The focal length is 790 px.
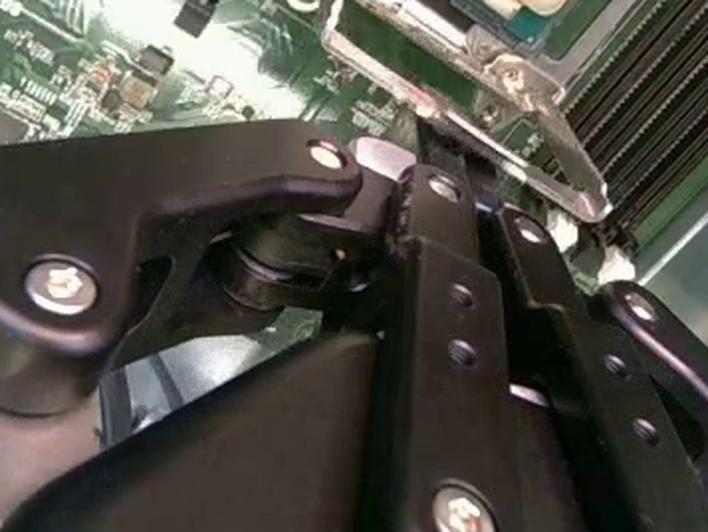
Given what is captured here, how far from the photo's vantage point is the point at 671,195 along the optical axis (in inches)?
8.40

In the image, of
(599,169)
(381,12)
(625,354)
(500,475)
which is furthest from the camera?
(599,169)

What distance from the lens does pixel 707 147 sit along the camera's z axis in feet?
0.674

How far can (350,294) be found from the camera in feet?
0.386

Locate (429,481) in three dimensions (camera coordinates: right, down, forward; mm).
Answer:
(6, 17, 66)

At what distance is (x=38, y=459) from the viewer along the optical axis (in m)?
0.068

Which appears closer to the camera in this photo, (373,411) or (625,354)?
(373,411)

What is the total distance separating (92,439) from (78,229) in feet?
0.065

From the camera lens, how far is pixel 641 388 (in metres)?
0.093

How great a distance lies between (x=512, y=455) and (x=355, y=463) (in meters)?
0.014

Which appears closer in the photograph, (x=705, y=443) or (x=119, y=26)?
(x=705, y=443)

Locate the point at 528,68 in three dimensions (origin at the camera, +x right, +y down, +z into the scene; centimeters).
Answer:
(4.3, -4.9, 18.9)

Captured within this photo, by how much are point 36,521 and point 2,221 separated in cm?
2.9

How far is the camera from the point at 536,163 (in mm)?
207

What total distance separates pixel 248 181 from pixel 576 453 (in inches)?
1.96

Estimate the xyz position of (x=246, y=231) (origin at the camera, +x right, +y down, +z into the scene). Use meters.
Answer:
(-0.014, -0.005, 0.107)

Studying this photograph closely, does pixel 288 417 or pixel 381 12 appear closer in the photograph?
pixel 288 417

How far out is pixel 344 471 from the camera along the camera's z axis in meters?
0.073

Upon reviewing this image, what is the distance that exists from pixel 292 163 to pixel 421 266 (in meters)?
0.025

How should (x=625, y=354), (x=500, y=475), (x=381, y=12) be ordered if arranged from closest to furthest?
(x=500, y=475) → (x=625, y=354) → (x=381, y=12)

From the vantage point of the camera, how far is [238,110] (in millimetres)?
200

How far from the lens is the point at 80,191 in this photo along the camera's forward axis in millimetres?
82
